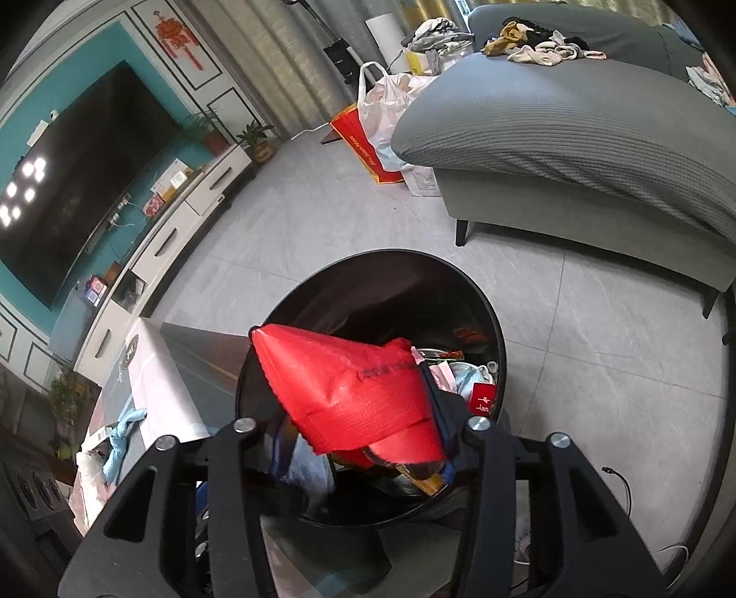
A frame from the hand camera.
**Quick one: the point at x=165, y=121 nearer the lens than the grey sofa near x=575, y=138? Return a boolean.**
False

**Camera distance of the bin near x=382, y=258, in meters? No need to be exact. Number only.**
0.25

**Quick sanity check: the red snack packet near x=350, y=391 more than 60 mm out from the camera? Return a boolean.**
True

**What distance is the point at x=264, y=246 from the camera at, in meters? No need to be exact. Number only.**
1.25

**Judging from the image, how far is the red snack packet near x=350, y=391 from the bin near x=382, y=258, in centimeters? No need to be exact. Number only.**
18

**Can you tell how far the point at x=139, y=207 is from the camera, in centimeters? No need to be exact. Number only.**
152

